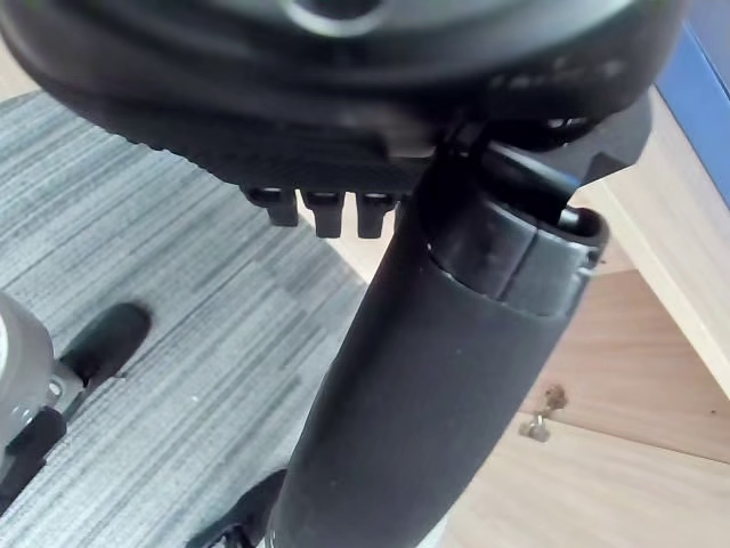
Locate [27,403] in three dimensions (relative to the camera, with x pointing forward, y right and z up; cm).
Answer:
(28.3, -29.4, -9.3)

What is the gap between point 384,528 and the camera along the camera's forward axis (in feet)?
0.204

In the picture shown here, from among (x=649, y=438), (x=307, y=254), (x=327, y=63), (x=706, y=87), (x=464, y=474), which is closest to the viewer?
(x=327, y=63)

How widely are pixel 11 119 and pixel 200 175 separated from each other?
25.5cm

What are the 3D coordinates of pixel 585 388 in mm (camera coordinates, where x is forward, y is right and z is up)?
(549, 329, -155)

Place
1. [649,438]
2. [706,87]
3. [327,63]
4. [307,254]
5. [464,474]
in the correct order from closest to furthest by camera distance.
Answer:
[327,63] < [464,474] < [706,87] < [649,438] < [307,254]

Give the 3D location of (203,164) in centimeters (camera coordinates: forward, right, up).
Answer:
(6.9, -3.5, 2.6)

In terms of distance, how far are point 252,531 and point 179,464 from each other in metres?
0.149

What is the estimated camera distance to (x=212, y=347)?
1.807 feet

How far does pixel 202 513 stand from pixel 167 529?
0.049 m

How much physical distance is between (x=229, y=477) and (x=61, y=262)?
0.404 m

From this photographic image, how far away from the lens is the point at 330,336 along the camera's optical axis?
0.628 meters

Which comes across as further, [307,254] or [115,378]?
[307,254]

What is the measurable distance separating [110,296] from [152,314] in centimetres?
6.0

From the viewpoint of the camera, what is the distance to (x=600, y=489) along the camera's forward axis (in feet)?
1.452

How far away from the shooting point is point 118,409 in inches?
19.50

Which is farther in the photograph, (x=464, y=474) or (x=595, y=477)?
(x=595, y=477)

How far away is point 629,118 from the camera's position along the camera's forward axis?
61mm

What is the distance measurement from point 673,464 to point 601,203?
0.351 meters

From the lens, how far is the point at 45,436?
1.044 feet

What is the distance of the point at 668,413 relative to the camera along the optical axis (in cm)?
43.6

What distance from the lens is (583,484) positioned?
0.464 meters

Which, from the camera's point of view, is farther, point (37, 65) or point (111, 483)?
point (111, 483)
